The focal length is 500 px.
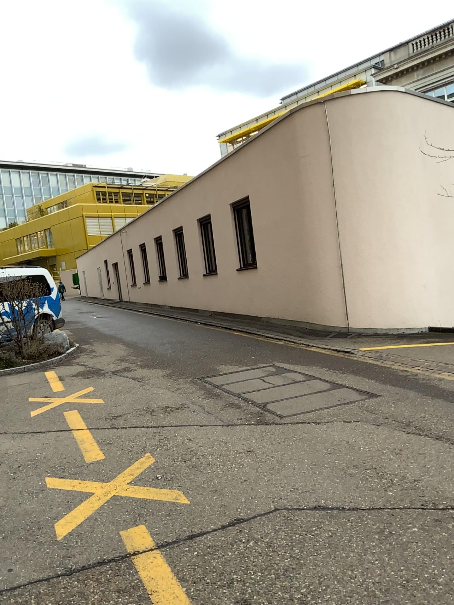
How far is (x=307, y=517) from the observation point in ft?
9.20

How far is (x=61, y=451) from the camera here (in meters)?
4.16

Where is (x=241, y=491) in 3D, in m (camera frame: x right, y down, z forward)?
(0.10, 1.25, 3.21)

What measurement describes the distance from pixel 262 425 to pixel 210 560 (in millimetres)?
2045

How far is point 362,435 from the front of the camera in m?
4.02

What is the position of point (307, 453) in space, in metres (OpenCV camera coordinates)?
(0.61, 1.18, 3.74)

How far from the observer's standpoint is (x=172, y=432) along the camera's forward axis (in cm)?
445

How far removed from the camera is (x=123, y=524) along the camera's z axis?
9.55 feet

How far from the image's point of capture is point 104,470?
12.3 ft

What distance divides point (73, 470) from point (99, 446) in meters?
0.43

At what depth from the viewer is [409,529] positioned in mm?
2617

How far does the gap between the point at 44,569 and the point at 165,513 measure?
0.74 metres

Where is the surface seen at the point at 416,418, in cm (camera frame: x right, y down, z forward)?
(163, 105, 429)

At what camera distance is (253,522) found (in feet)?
9.17

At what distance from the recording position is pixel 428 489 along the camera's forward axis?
3035mm
